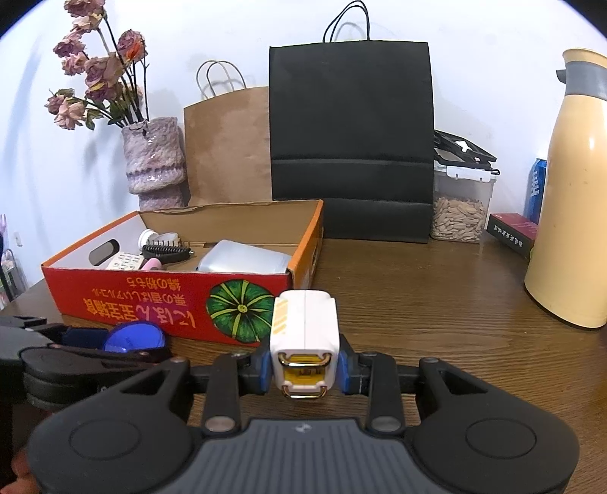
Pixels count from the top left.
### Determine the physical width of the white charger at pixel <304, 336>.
I'd say 2.9 centimeters.

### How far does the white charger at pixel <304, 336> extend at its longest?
Estimated 5.3 centimeters.

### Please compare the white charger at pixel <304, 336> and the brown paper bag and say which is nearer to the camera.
The nearer one is the white charger.

